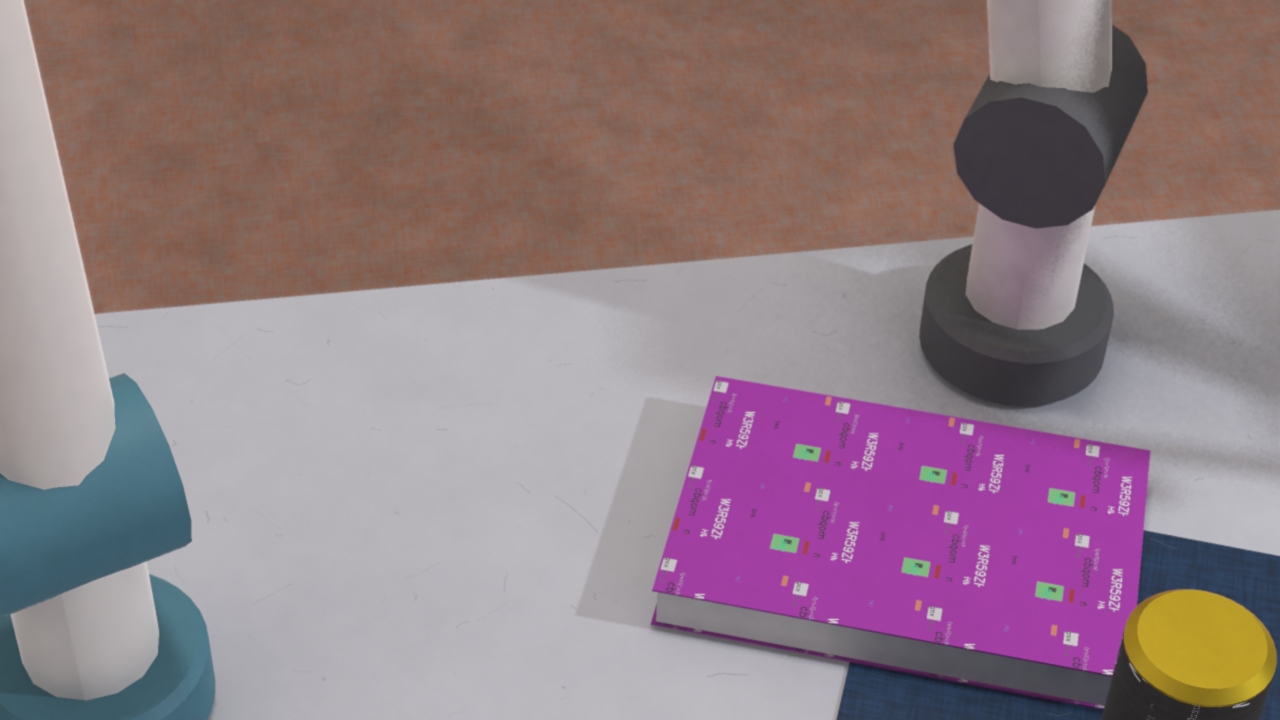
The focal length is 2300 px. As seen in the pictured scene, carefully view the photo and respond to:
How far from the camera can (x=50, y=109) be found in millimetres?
2357

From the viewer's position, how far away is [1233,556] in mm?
1016

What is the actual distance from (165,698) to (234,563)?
0.359 feet

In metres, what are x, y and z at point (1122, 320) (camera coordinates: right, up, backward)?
(0.237, 0.019, -1.132)

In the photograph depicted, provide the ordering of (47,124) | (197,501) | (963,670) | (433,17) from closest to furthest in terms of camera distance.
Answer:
1. (47,124)
2. (963,670)
3. (197,501)
4. (433,17)

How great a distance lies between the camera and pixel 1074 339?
3.506ft

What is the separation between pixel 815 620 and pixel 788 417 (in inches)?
4.74

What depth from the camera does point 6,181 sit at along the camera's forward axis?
75.5 centimetres

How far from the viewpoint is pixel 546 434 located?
1064mm

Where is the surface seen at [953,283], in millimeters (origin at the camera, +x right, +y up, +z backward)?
(149, 36, -1096)

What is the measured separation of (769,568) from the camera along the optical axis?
974 mm

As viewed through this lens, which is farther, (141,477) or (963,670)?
(963,670)

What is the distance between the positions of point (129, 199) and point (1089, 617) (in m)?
1.489

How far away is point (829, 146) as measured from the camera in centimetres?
234.3

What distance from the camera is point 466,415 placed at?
107.2 centimetres

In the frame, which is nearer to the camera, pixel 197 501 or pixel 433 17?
pixel 197 501

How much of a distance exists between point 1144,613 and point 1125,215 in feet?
4.948
